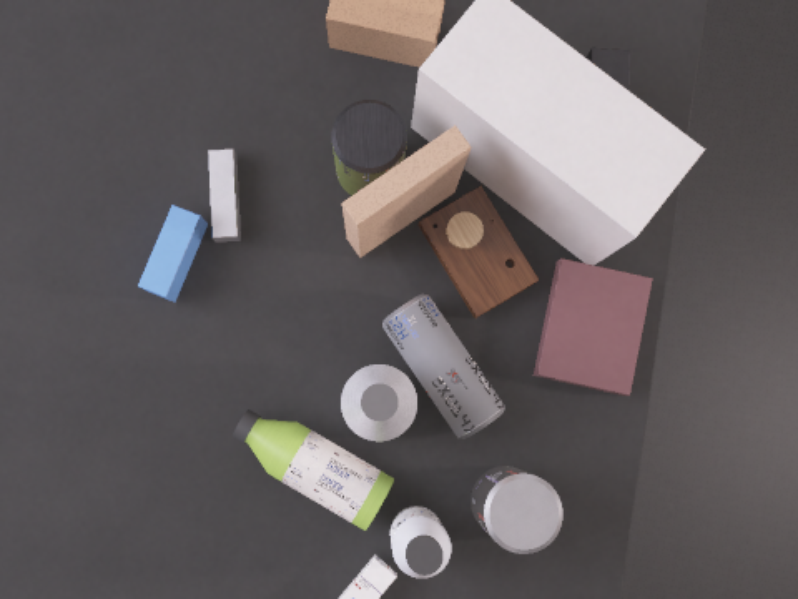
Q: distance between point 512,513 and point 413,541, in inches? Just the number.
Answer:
4
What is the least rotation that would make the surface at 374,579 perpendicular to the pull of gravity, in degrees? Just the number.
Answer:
1
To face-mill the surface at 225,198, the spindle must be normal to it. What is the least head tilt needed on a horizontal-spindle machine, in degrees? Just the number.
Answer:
90
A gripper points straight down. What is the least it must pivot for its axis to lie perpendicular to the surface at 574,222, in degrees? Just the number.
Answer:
90
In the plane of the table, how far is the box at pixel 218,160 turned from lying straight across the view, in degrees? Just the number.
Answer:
86
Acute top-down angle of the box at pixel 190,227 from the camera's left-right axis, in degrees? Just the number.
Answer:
69
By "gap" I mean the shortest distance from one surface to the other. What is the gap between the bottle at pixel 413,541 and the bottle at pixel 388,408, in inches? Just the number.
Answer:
3
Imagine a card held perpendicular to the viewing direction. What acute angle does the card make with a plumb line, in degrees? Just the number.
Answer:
83
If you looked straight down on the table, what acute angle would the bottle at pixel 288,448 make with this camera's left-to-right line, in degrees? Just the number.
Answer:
30
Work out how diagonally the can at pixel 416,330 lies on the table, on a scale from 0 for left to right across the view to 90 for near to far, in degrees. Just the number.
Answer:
56
